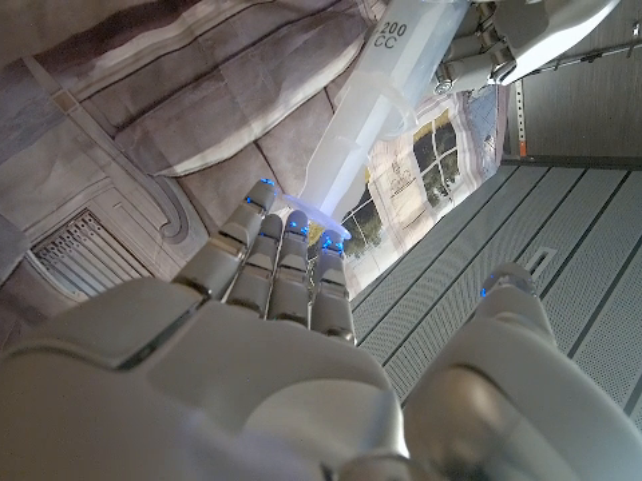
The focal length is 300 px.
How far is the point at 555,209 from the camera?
175.2cm

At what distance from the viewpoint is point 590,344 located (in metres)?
1.18

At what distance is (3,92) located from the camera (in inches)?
16.13

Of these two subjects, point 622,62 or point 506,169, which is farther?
point 506,169

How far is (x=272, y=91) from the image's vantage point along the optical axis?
55.6 cm

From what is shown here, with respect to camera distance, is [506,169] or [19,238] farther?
[506,169]

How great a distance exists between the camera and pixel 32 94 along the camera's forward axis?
1.372 feet

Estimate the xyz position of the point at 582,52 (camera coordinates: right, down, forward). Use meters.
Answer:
(1.363, -0.904, 1.605)

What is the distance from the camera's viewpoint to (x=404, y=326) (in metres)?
1.62

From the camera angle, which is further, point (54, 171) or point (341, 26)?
point (341, 26)

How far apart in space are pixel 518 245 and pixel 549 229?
0.18m

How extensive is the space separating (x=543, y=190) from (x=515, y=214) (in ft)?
0.85

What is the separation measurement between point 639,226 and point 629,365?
0.75 meters

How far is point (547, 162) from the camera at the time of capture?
6.874 feet

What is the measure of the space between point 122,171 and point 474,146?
1.01 meters

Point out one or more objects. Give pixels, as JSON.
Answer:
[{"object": "barrel", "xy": [384, 83]}]

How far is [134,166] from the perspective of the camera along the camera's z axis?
49.8 cm

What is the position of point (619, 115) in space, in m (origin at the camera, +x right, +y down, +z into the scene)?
(1.627, -0.627, 1.666)
